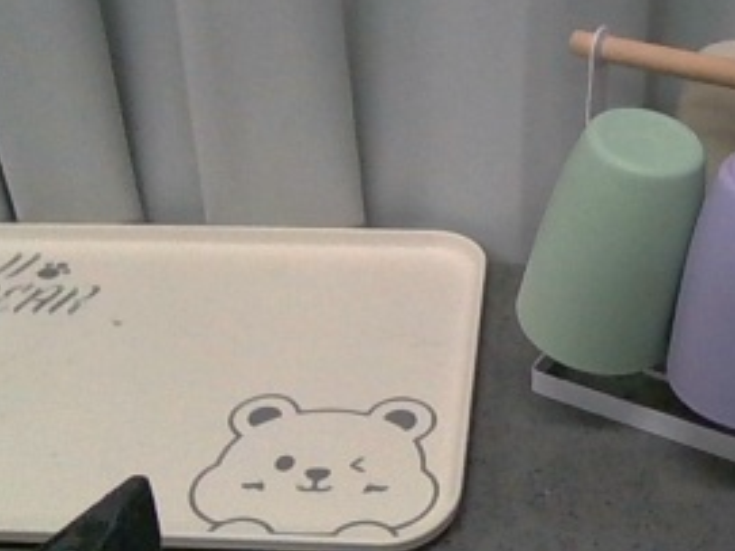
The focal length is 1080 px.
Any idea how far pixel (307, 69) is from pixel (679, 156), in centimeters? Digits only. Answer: 26.5
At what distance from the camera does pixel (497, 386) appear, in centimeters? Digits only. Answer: 58.0
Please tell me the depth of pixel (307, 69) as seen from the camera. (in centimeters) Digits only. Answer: 64.3
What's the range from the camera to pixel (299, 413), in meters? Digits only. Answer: 0.568
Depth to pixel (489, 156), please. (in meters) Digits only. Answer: 0.656
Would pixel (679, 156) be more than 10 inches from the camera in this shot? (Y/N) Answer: Y
